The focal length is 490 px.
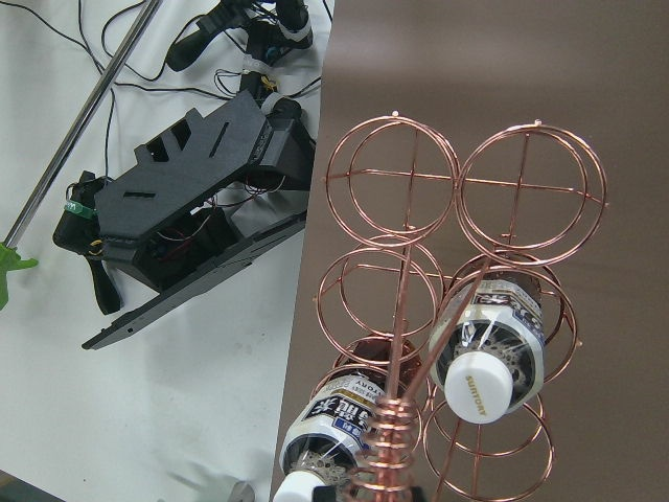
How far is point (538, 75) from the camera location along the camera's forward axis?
0.483 m

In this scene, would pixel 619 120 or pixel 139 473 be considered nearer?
pixel 619 120

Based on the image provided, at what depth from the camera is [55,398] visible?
92.5 centimetres

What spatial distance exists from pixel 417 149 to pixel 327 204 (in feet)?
0.397

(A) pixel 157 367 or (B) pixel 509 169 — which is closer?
(B) pixel 509 169

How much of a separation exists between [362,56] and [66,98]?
552 mm

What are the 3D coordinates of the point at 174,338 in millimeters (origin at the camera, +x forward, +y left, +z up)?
(808, 267, -140)

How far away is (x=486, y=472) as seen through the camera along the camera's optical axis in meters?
0.553

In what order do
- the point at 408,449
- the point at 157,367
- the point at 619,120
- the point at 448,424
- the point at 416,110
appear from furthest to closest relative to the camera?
the point at 157,367 > the point at 448,424 > the point at 416,110 > the point at 619,120 > the point at 408,449

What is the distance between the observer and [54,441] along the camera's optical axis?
37.09 inches

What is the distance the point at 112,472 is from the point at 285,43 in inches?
31.85

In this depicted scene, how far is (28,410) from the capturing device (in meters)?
0.956

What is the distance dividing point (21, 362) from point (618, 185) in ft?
3.418

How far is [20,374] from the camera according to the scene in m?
0.950

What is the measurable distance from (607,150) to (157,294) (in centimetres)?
66.6

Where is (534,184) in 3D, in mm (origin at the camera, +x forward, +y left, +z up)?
(495, -203, 71)

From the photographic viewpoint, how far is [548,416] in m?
0.522

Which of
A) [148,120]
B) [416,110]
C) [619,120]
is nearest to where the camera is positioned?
[619,120]

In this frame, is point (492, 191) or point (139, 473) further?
point (139, 473)

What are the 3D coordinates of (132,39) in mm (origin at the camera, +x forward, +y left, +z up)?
(701, 293, 310)

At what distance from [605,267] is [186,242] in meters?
0.503

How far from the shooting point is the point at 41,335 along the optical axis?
915mm

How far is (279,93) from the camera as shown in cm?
68.0
